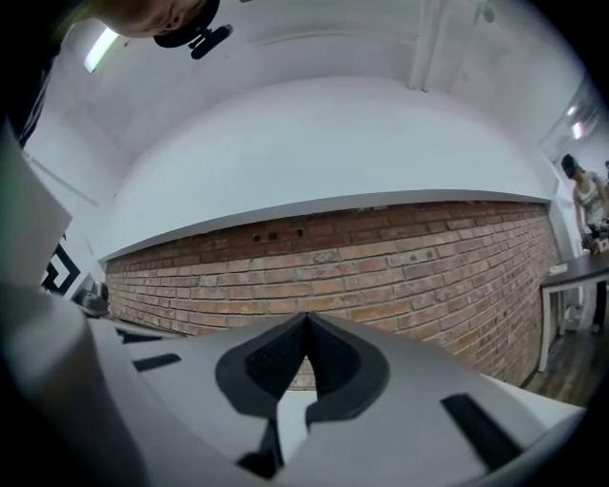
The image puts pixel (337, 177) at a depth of 0.514m.
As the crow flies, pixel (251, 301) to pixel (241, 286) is 0.082m.
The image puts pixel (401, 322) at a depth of 0.443m.
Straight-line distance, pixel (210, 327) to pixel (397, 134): 1.321m.
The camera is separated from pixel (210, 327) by 0.523m.
